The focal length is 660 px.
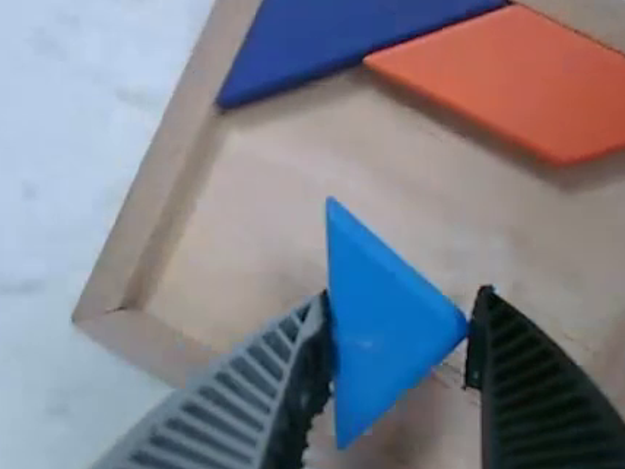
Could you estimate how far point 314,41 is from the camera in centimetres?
14.5

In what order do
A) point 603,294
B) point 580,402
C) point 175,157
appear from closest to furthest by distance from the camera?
1. point 580,402
2. point 603,294
3. point 175,157

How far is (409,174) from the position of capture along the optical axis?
0.150 meters

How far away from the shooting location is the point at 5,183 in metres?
0.179

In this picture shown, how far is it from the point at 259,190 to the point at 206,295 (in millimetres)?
29

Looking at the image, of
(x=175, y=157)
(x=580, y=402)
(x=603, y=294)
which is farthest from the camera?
(x=175, y=157)

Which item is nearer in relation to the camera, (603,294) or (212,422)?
(212,422)

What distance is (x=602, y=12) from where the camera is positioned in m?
0.129

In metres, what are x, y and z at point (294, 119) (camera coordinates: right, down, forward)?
(-0.004, -0.027, 0.156)

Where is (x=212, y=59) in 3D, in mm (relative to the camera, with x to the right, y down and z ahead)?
(-23, -41, 154)

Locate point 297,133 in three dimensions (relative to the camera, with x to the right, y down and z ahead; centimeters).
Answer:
(-0.4, -2.4, 15.6)

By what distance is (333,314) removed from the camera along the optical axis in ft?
0.380

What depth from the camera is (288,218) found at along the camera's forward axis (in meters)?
0.159

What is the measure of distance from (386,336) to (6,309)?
11.5 centimetres

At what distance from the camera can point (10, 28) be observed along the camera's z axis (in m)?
0.175

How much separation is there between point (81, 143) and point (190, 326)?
0.054m

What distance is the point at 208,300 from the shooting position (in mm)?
166

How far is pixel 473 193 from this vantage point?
14.6 centimetres

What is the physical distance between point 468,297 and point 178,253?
2.81 inches

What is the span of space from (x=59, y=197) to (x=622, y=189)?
137 millimetres

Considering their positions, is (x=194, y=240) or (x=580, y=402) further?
(x=194, y=240)
